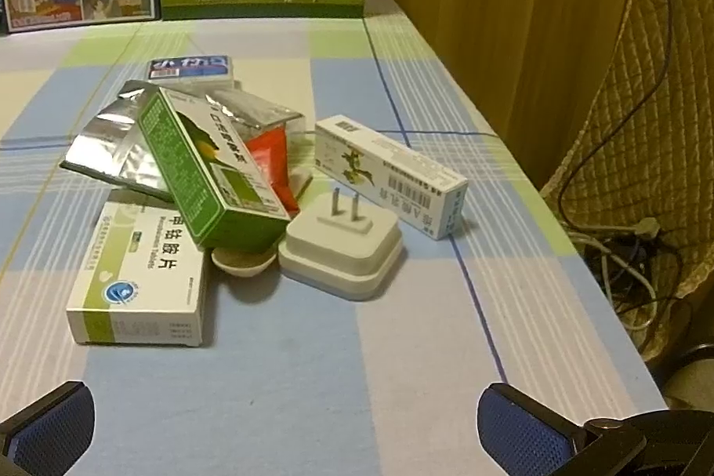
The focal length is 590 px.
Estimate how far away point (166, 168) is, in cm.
35.6
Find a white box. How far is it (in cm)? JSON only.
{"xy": [403, 180], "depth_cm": 39.0}
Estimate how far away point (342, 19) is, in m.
0.744
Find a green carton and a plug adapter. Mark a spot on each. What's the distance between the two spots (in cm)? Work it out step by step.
Green carton: pixel (229, 205), depth: about 32.3 cm
Plug adapter: pixel (337, 247), depth: about 33.4 cm
Offset in the image plane: about 6.5 cm
Depth offset = 33.4 - 32.3 = 1.1 cm
Total distance = sqrt(offset in the image plane^2 + depth offset^2) = sqrt(6.5^2 + 1.1^2) = 6.6 cm
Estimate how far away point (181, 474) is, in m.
0.249
